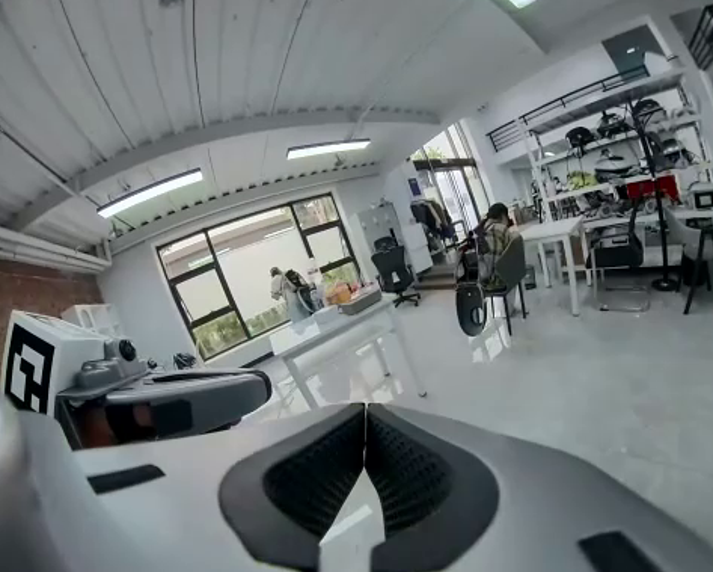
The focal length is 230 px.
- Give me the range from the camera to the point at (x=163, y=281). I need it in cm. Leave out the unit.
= 325.4
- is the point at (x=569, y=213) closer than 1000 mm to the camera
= No.
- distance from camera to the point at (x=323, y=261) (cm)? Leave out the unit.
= 475.7
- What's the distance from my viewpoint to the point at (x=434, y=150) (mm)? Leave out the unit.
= 5024
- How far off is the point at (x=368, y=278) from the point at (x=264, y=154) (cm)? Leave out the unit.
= 304.8
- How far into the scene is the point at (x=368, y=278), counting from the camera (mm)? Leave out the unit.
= 4877
